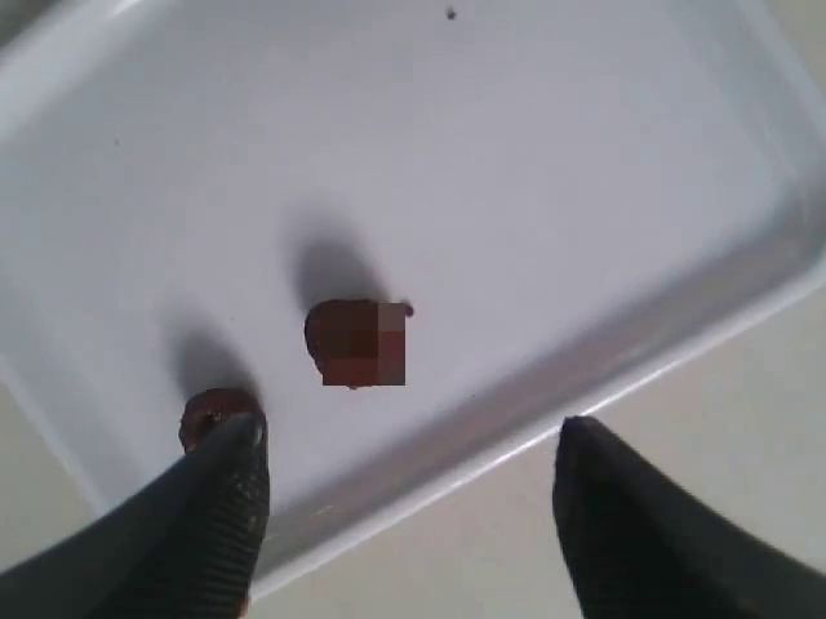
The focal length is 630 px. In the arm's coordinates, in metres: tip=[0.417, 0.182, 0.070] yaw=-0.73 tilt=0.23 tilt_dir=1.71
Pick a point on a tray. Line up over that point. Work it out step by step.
Tray: at (584, 187)
Spot straight below the gripper: (452, 329)
Error right in the picture: about 0.037 m
Error up in the picture: about 0.045 m
Picture right, in the arm's axes = (cos(yaw), sin(yaw)) = (cos(-0.73), sin(-0.73)) = (0.745, -0.667)
Picture up, in the arm's axes = (-sin(yaw), cos(yaw)) = (0.667, 0.745)
Move = error right * picture right + error up * picture up = 0.037 * (0.745, -0.667) + 0.045 * (0.667, 0.745) = (0.058, 0.009) m
Target = tip + move = (0.417, 0.182) + (0.058, 0.009) = (0.475, 0.191) m
Distance to move = sqrt(0.058^2 + 0.009^2) = 0.059 m
Already lined up (within 0.02 m)? 0.059 >= 0.02, so no
